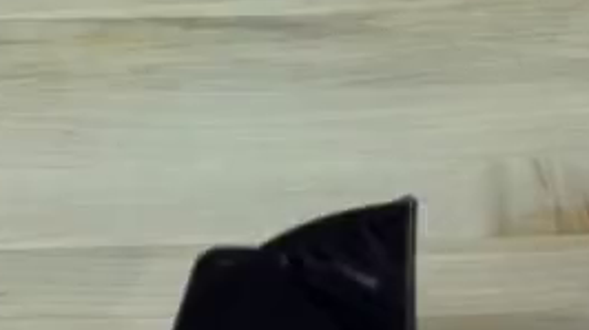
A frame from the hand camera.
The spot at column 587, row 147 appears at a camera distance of 0.45 m.
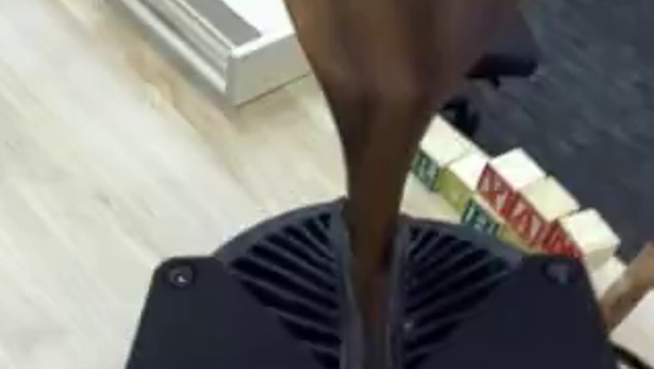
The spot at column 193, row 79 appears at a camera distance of 0.60 m.
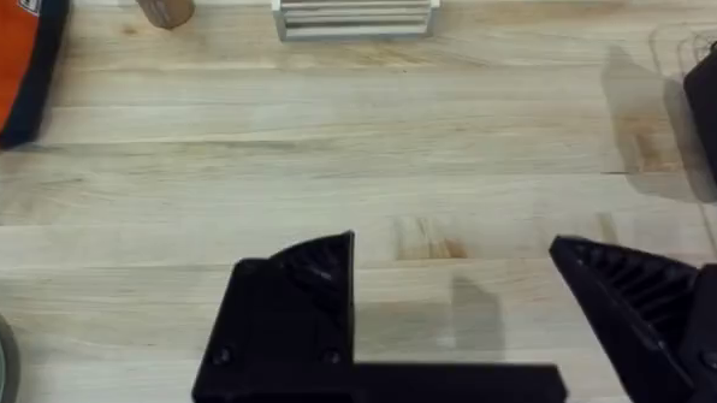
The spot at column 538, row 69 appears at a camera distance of 0.53 m.
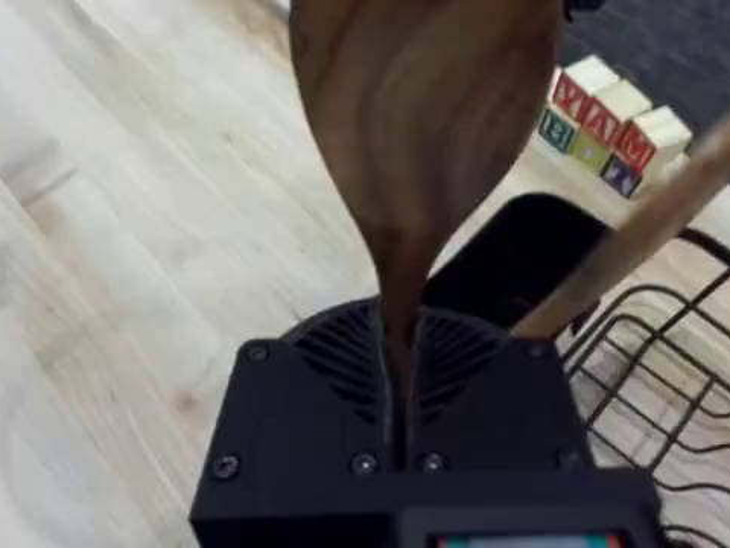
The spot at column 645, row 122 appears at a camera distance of 0.37 m.
